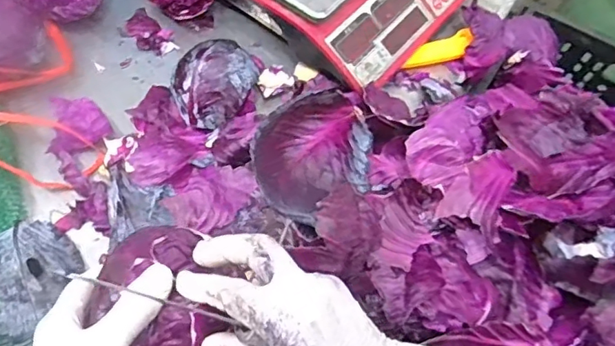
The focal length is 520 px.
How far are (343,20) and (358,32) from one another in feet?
0.080

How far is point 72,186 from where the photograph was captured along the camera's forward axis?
0.543m

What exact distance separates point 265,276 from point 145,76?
0.417 meters

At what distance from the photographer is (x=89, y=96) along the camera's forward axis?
61.0 cm

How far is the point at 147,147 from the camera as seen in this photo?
0.560 meters

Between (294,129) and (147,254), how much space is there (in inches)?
9.50

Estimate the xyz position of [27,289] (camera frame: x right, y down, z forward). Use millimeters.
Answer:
(-257, 107, 460)

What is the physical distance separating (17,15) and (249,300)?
0.466 m

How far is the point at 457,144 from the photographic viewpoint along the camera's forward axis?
527 millimetres

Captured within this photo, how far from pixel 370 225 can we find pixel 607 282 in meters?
0.227

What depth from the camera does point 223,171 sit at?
1.790ft

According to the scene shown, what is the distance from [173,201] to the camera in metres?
0.532

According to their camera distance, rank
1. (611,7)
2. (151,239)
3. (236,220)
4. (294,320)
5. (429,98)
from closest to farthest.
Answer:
(294,320), (151,239), (236,220), (429,98), (611,7)

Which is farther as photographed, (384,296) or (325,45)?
(325,45)

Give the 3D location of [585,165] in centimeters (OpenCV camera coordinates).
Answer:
(26.7, -1.1, 55.9)

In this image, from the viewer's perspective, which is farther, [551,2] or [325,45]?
[551,2]

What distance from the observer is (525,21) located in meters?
0.786

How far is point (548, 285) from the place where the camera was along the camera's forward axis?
1.909 ft

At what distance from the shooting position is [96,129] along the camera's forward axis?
581 millimetres

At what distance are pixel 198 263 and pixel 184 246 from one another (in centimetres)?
1.9

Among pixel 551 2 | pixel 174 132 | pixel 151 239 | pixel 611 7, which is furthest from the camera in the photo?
pixel 551 2

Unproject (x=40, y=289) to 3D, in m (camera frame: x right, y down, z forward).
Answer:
(-0.248, 0.108, 0.465)

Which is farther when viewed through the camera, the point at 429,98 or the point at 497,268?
the point at 429,98
